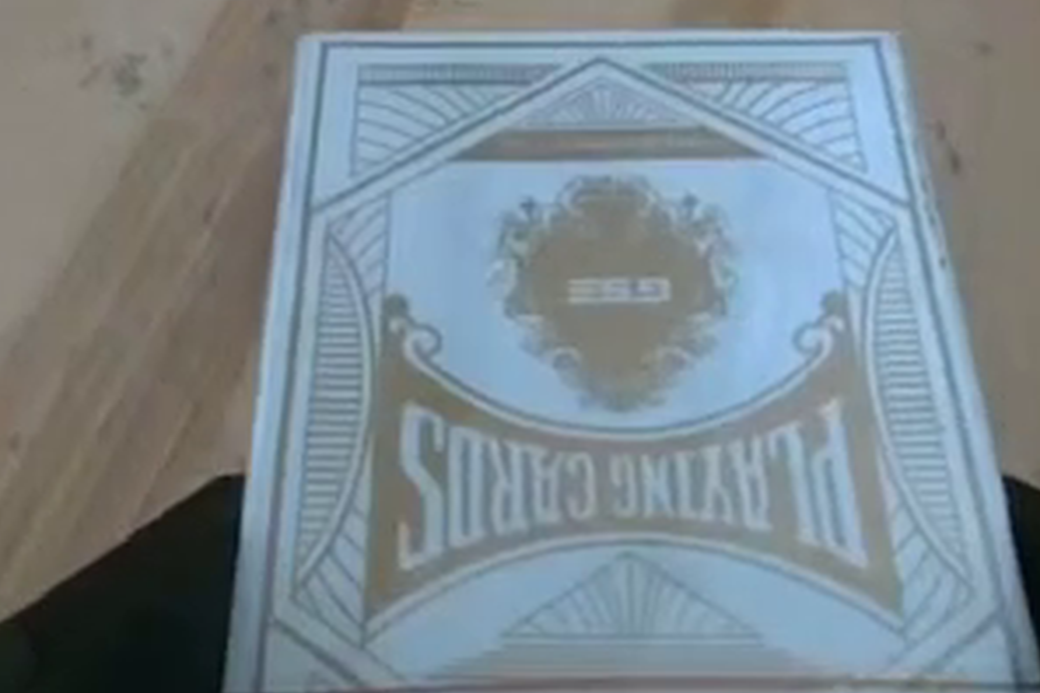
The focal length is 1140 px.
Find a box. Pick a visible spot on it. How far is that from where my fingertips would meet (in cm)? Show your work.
Where the fingertips would meet: pixel (614, 528), depth ≈ 10.9 cm
Box: pixel (604, 400), depth ≈ 10.0 cm
Ahead = object depth - fingertip depth = 10.0 - 10.9 = -0.9 cm
Right of the fingertips ≈ -0.2 cm
Down from the fingertips ≈ -1.3 cm
Distance = √(ahead² + right² + down²) = √((-0.9)² + (-0.2)² + (-1.3)²) = 1.6 cm
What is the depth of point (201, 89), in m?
0.135
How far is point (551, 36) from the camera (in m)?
0.123
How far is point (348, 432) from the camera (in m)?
0.099
